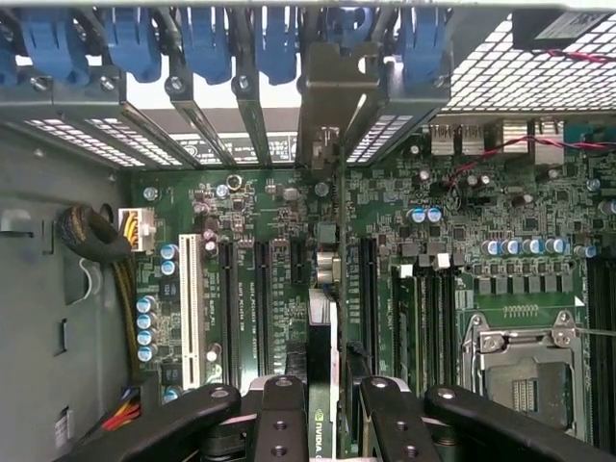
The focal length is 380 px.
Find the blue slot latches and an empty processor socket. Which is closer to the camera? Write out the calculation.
Blue slot latches: at (208, 44), depth ≈ 10.1 cm
Empty processor socket: at (524, 370), depth ≈ 23.1 cm
Comparison: 10.1 < 23.1
Closer: blue slot latches
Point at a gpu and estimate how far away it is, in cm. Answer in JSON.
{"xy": [322, 386], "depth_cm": 13.0}
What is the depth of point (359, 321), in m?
0.23
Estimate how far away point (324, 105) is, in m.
0.13
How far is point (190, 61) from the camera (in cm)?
10.5
